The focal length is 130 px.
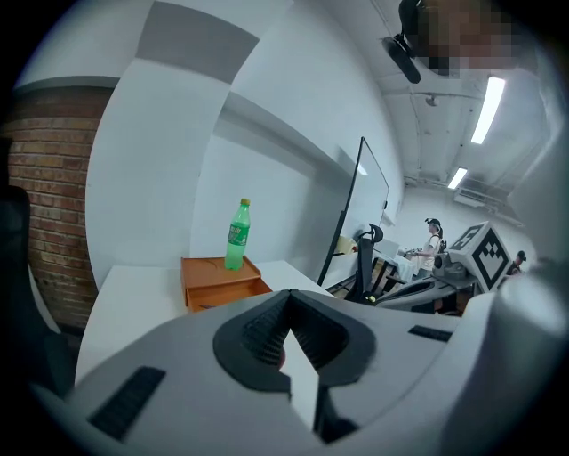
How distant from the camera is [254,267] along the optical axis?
0.462m

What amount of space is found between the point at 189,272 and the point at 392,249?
233.3cm

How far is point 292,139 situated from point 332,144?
0.969 ft

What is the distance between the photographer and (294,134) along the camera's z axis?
63.7cm

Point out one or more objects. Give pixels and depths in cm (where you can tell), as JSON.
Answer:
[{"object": "brick wall", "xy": [53, 223]}, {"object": "box", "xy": [222, 280], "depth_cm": 35.4}, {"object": "bottle", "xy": [236, 234], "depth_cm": 39.0}]

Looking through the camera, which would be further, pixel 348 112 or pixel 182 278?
pixel 348 112

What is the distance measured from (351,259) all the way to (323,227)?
49.62 inches

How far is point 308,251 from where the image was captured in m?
1.203

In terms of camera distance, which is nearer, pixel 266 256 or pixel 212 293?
pixel 212 293

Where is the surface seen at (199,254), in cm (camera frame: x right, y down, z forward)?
(-45.1, 14.1, 61.9)

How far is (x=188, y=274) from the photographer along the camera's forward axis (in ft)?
1.032

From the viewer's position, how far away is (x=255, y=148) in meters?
0.643

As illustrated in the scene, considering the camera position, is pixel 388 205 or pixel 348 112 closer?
pixel 348 112

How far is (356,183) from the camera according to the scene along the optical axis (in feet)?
2.822

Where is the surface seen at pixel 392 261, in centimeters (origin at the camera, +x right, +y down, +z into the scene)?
(161.5, 52.2, 169.4)

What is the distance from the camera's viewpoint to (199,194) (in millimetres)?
547

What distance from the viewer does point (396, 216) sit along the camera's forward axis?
3394 millimetres

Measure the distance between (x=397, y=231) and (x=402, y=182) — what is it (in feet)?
5.050
